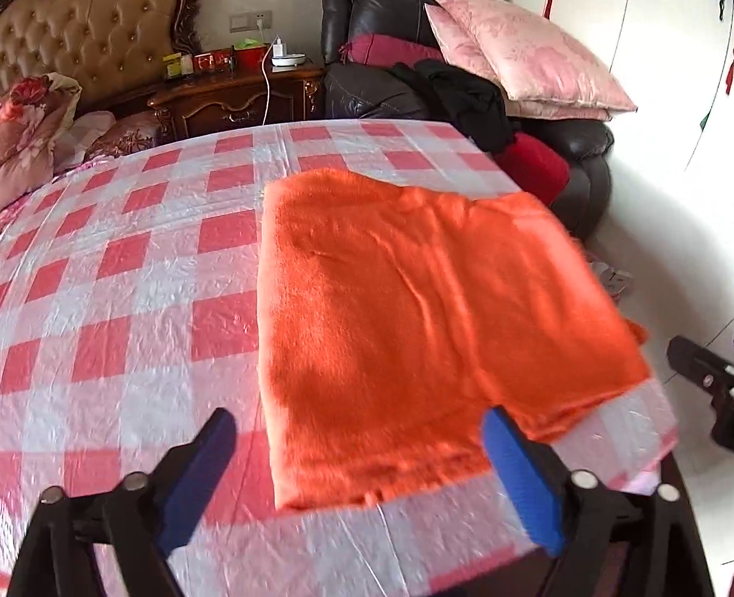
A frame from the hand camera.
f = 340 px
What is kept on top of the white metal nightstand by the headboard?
The nightstand is actually carved brown wood, and it holds several small containers and a white charger.
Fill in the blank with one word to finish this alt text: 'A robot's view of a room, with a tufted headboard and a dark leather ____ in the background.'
Chair
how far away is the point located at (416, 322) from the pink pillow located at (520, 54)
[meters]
About 0.892 m.
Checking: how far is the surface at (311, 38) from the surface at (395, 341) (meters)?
About 1.490 m.
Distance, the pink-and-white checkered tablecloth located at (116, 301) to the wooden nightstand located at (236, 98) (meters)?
About 0.929 m.
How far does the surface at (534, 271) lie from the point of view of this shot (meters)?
About 0.259 m.
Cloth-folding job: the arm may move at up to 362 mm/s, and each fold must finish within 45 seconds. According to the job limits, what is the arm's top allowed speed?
The arm may move at up to 362 mm/s.
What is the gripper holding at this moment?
Nothing, it's empty
